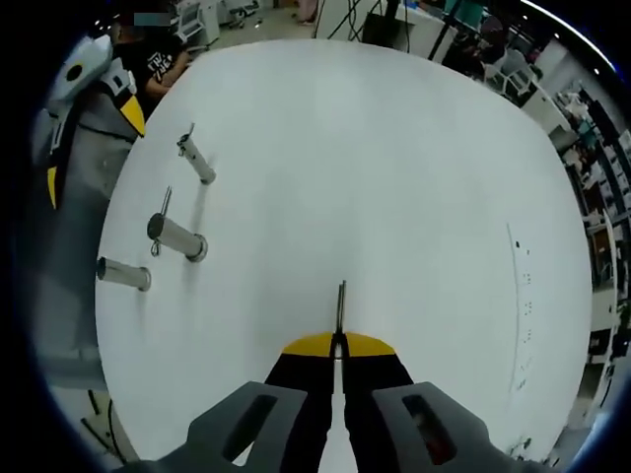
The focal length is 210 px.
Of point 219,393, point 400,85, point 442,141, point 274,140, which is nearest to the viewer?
point 219,393

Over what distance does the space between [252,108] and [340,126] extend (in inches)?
4.93

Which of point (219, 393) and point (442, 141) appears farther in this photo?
point (442, 141)

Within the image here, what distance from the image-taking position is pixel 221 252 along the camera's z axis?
0.179 metres

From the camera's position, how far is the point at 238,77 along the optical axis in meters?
0.257

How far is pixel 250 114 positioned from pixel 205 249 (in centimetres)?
18.6

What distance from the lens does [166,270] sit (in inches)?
6.58

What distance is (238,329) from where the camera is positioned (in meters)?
0.162

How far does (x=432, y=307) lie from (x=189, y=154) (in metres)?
0.266

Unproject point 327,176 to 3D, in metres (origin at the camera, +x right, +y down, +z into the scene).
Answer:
(-0.001, -0.067, 0.210)

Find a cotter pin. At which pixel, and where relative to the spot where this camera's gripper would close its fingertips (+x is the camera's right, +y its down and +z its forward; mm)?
(342, 306), offset (8, -5, 49)

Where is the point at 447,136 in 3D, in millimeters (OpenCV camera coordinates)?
(180, -160, 253)

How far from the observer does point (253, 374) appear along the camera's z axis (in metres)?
0.152

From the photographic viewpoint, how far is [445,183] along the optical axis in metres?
0.225

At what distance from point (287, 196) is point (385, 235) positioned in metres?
0.103

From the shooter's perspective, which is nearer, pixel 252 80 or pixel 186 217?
pixel 186 217

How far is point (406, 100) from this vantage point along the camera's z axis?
26.8cm

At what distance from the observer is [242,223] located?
0.618ft
